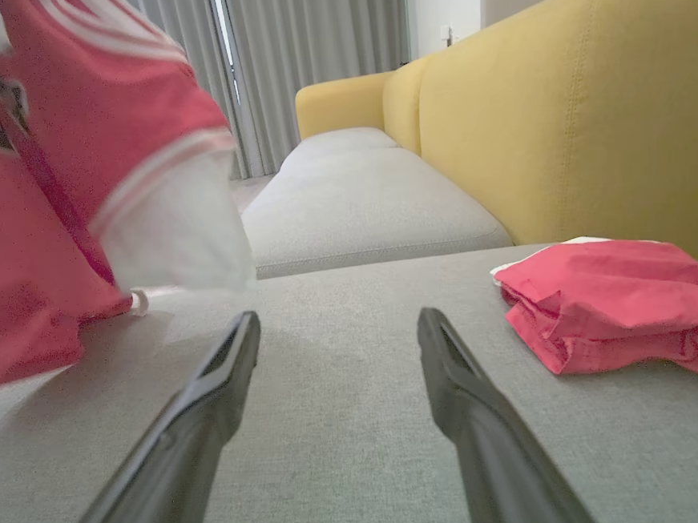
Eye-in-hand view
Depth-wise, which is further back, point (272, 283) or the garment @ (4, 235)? point (272, 283)
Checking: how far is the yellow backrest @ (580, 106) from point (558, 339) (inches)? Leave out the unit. 16.8
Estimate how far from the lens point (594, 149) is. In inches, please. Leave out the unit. 22.1
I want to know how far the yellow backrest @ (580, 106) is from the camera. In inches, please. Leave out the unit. 21.7
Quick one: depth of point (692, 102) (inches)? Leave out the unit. 20.9
